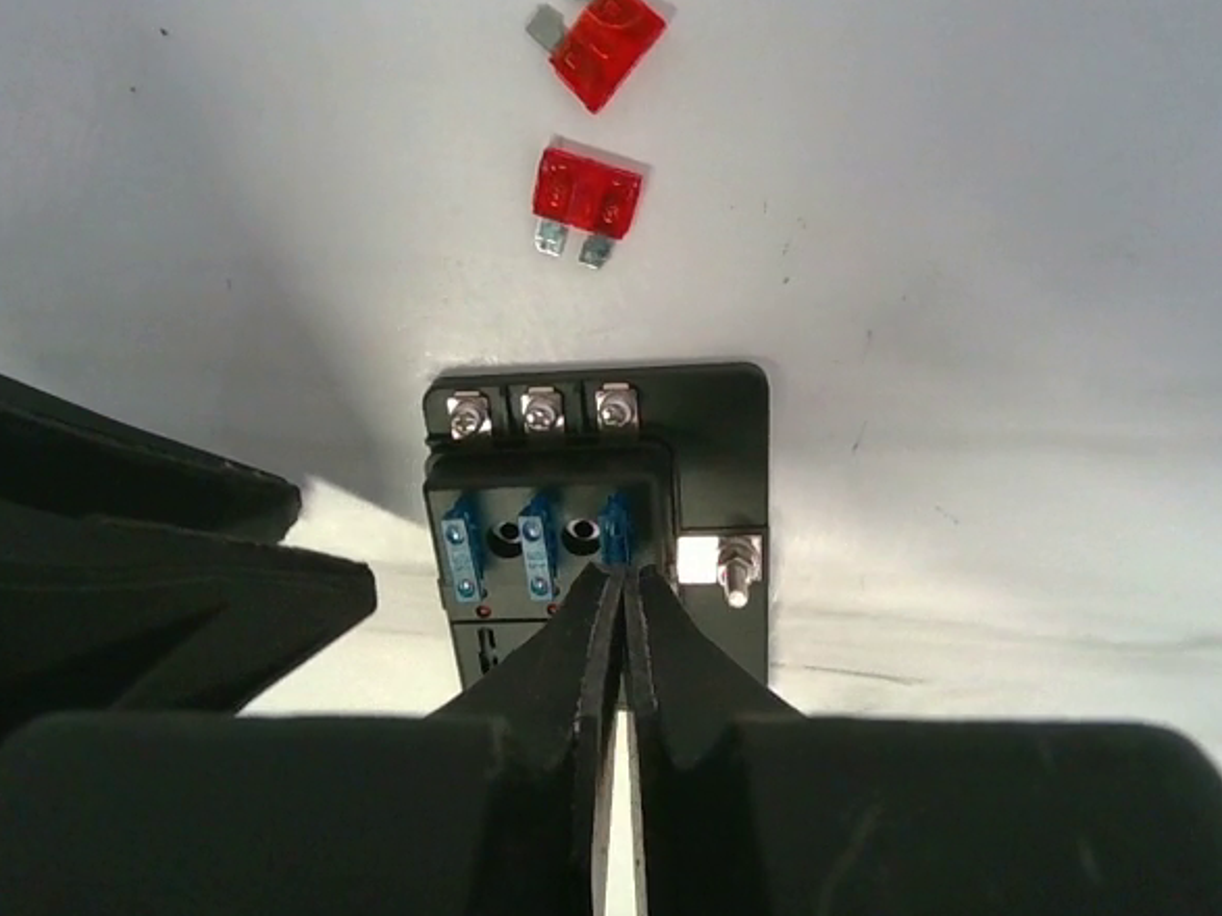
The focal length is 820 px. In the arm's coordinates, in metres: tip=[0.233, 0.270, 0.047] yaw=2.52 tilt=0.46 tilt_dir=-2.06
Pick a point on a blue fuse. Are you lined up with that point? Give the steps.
Blue fuse: at (536, 519)
Where the gripper would land: (611, 553)
Gap right in the picture ≈ -0.014 m
Gap up in the picture ≈ 0.007 m
Picture right, in the arm's axes = (cos(yaw), sin(yaw)) = (cos(2.52), sin(2.52)) = (-0.813, 0.582)
Picture up, in the arm's axes = (-sin(yaw), cos(yaw)) = (-0.582, -0.813)
Move = gap right · picture right + gap up · picture up = -0.014 · (-0.813, 0.582) + 0.007 · (-0.582, -0.813) = (0.007, -0.014) m
Goal = tip + move = (0.233, 0.270) + (0.007, -0.014) = (0.240, 0.256) m
Distance to move = √(0.007² + (-0.014)²) = 0.016 m
Lined up (within 0.02 m)? 0.016 < 0.02, so yes
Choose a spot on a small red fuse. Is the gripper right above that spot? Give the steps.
Small red fuse: at (619, 28)
Where the gripper would land: (611, 553)
Gap right in the picture ≈ 0.001 m
Gap up in the picture ≈ 0.092 m
Picture right, in the arm's axes = (cos(yaw), sin(yaw)) = (cos(2.52), sin(2.52)) = (-0.813, 0.582)
Picture up, in the arm's axes = (-sin(yaw), cos(yaw)) = (-0.582, -0.813)
Move = gap right · picture right + gap up · picture up = 0.001 · (-0.813, 0.582) + 0.092 · (-0.582, -0.813) = (-0.054, -0.074) m
Goal = tip + move = (0.233, 0.270) + (-0.054, -0.074) = (0.179, 0.196) m
Distance to move = √((-0.054)² + (-0.074)²) = 0.092 m
Lined up (within 0.02 m)? 0.092 ≥ 0.02, so no
